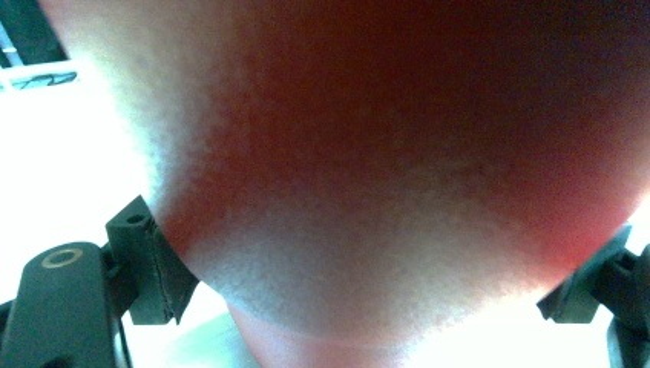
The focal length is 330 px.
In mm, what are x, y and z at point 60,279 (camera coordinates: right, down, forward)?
(-48, 17, 59)

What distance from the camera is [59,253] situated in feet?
0.216

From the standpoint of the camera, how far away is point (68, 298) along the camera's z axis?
5.6cm

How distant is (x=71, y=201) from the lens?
0.665 feet

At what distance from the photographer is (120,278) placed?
68 mm

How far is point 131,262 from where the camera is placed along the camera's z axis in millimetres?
70

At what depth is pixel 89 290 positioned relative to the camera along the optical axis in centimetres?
5.8

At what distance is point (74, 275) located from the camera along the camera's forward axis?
6.0 centimetres

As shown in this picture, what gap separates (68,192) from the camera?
0.208 m

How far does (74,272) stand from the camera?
0.061 meters
